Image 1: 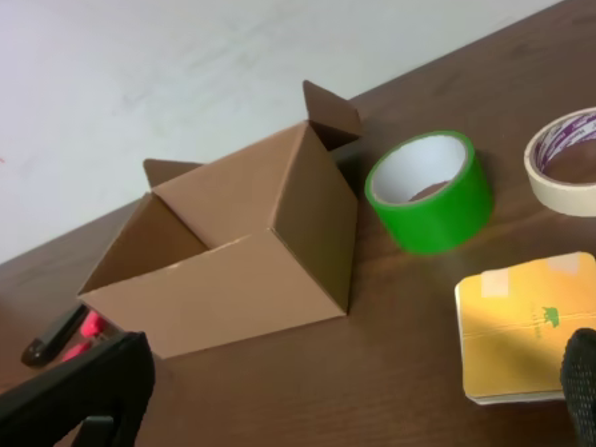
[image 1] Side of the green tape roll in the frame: right.
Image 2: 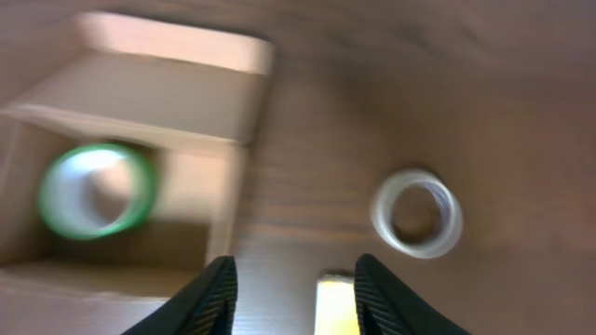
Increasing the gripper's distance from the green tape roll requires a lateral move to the right.
